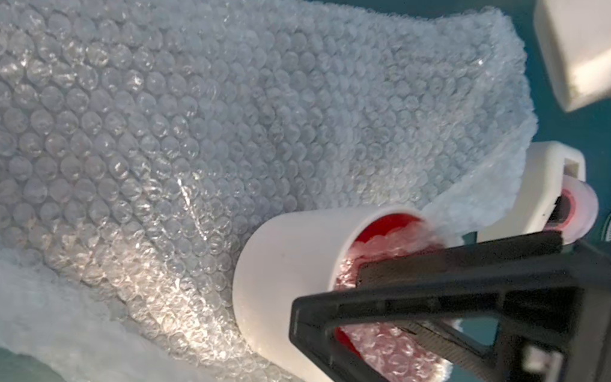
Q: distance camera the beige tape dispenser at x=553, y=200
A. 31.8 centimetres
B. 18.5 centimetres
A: A. 31.8 centimetres
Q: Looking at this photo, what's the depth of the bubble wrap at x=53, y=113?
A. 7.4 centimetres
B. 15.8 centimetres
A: B. 15.8 centimetres
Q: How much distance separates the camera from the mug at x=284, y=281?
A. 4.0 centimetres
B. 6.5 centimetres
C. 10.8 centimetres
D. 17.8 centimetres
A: D. 17.8 centimetres
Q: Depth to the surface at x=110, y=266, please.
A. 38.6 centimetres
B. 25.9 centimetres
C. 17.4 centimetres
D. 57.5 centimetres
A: C. 17.4 centimetres
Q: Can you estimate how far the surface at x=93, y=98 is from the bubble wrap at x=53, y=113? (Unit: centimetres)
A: 1.8 centimetres
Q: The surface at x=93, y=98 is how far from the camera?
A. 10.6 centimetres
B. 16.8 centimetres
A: B. 16.8 centimetres
